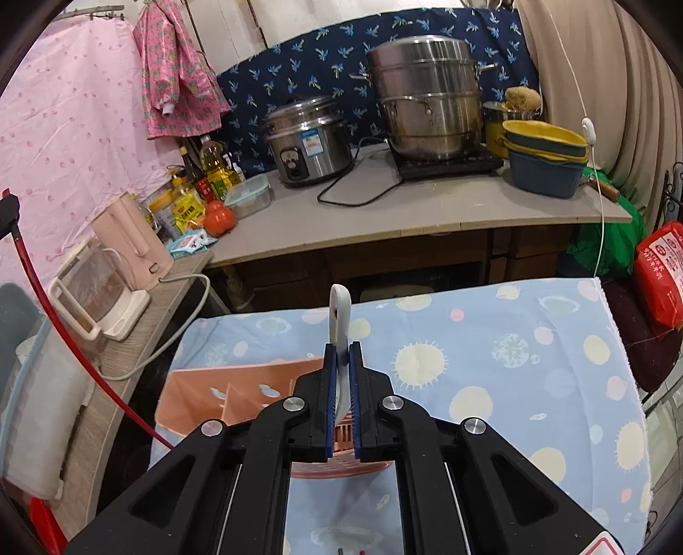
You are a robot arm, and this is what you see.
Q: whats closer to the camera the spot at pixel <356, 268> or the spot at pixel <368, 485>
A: It looks like the spot at pixel <368, 485> is nearer.
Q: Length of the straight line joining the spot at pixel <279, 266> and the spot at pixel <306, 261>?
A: Straight line: 8.6 centimetres.
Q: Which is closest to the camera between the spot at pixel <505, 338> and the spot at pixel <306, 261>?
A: Pretty sure it's the spot at pixel <505, 338>.
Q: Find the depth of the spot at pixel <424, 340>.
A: Roughly 32.6 centimetres from the viewpoint.
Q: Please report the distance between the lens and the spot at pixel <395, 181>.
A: Estimated at 63.9 centimetres.
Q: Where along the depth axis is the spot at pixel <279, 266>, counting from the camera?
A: The spot at pixel <279, 266> sits about 73.4 centimetres away.
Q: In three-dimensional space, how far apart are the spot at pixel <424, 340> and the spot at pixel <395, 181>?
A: Looks like 46.4 centimetres.
